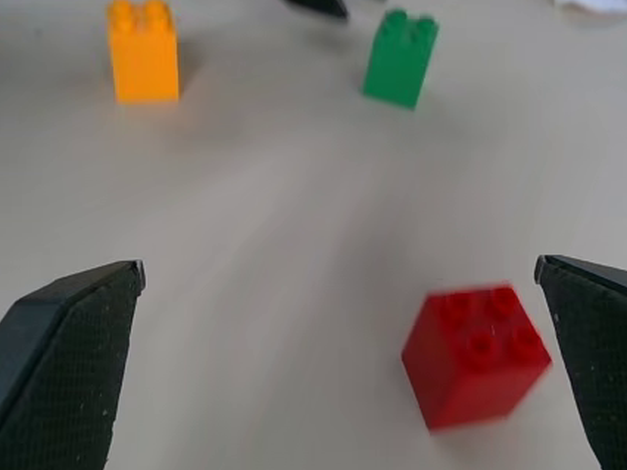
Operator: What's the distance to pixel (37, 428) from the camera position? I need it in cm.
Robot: 6.4 centimeters
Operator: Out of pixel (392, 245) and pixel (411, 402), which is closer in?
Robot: Pixel (411, 402)
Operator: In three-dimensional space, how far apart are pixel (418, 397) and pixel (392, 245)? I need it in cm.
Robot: 7.1 centimeters
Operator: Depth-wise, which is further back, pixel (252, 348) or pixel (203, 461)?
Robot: Pixel (252, 348)
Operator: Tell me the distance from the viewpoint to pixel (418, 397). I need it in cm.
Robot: 20.1 centimeters
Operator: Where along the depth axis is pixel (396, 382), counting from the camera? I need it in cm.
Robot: 20.6 centimeters
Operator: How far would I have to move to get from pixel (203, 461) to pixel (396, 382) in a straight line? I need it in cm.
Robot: 7.1 centimeters
